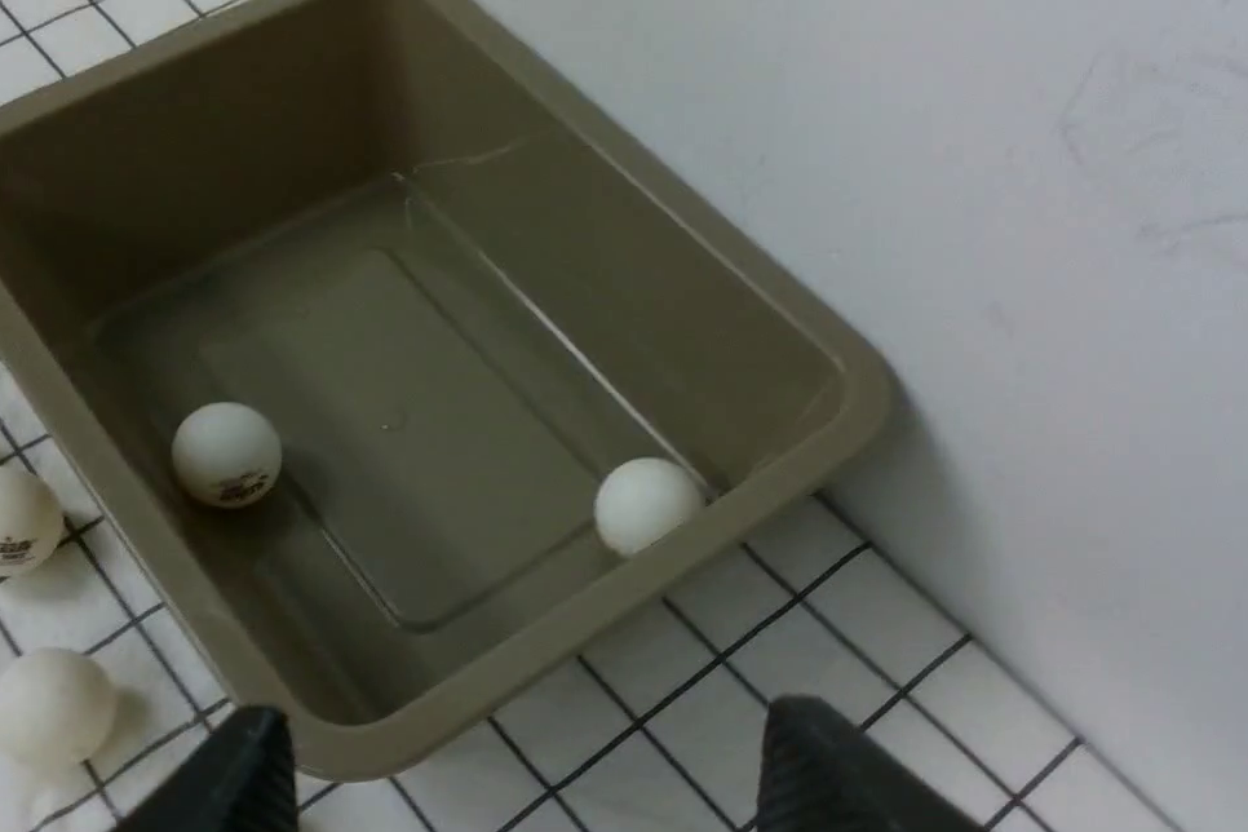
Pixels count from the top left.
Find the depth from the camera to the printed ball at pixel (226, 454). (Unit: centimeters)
Depth: 43.0 centimeters.
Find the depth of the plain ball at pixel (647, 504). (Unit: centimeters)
Depth: 41.0 centimeters.
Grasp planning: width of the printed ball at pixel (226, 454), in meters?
About 0.040 meters across.
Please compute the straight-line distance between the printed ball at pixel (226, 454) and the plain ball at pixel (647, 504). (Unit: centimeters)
About 15.4 centimeters, straight-line.
